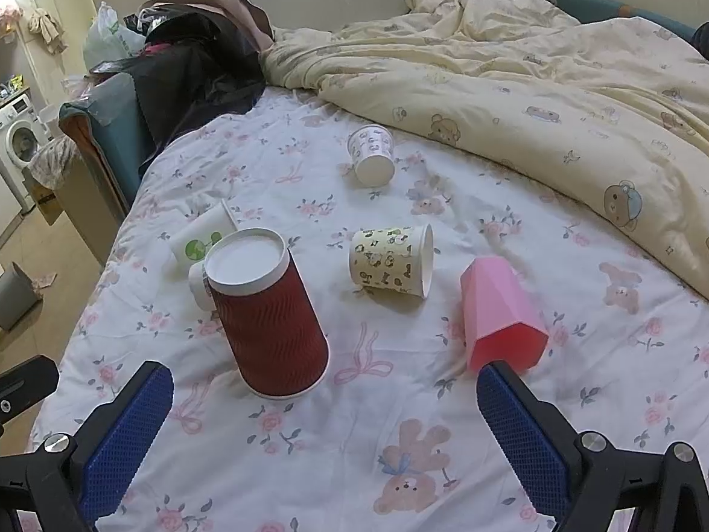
What does the dark red ribbed paper cup seen at 263,305 measure across? Use a full sentence.
The width of the dark red ribbed paper cup seen at 263,305 is 67 millimetres.

Quick one: depth of the pink cup seen at 501,321? Use a full sentence.
In camera coordinates, the pink cup seen at 501,321 has a depth of 247 millimetres.

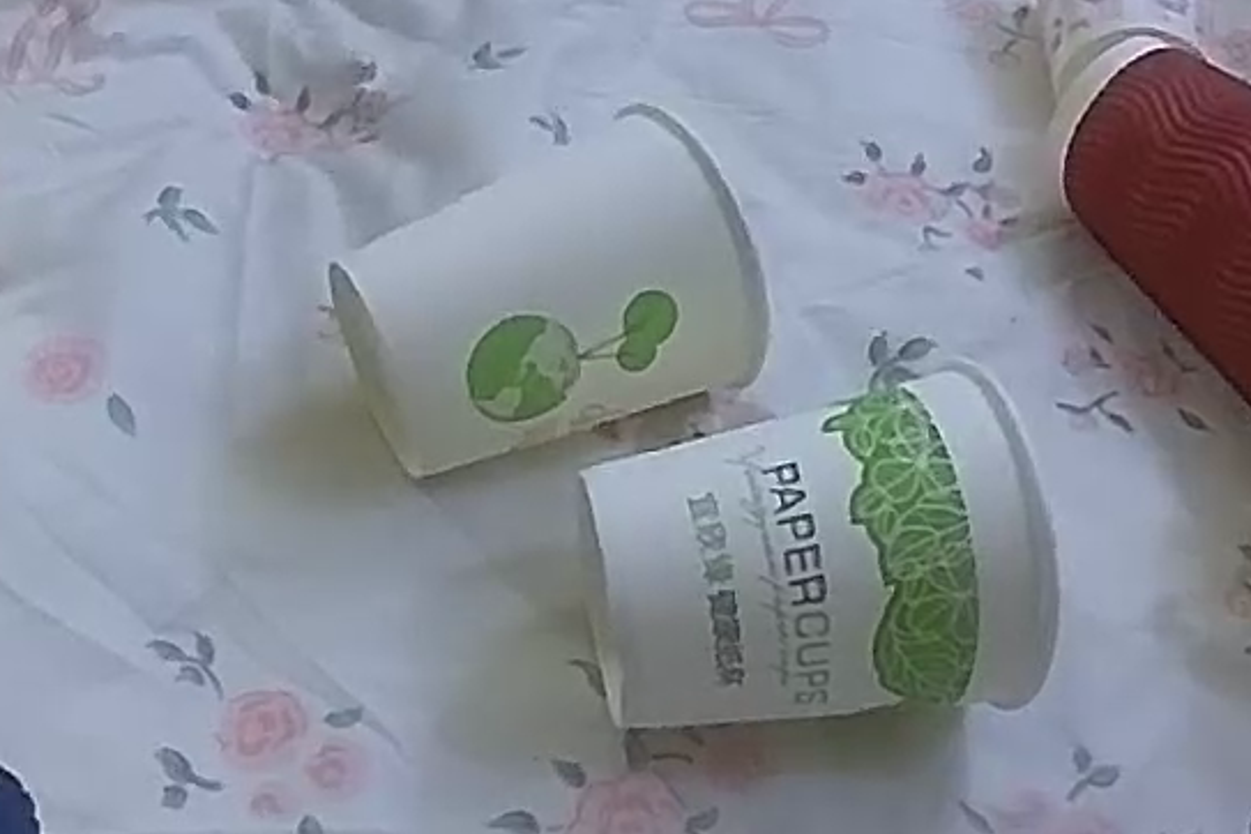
What does the leaf-print cup seen at 584,289 measure across? Use a full sentence.
The width of the leaf-print cup seen at 584,289 is 57 millimetres.

Quick one: depth of the leaf-print cup seen at 584,289? Use a full sentence.
In camera coordinates, the leaf-print cup seen at 584,289 has a depth of 300 millimetres.

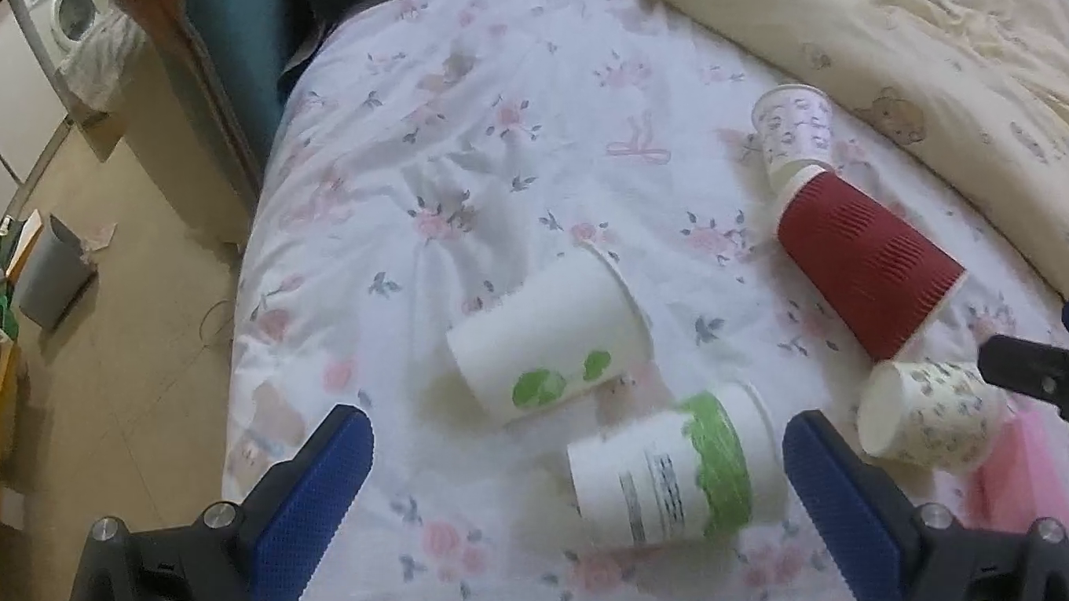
Quick one: depth of the floral bedsheet seen at 523,111? Use a full sentence.
In camera coordinates, the floral bedsheet seen at 523,111 has a depth of 370 millimetres.

